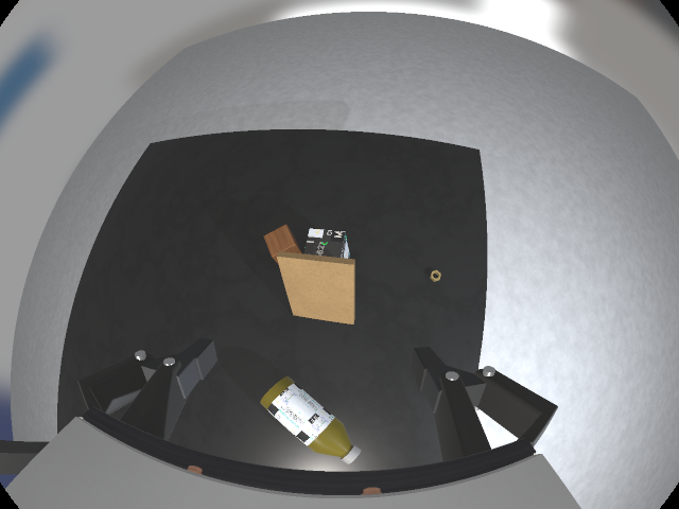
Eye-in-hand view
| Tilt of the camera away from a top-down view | 24° |
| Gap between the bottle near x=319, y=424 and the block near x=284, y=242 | 0.190 m |
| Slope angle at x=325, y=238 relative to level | 0° |
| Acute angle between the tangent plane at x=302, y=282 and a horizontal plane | 63° |
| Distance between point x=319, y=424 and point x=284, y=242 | 0.285 m |
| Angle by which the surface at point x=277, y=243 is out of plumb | 90° |
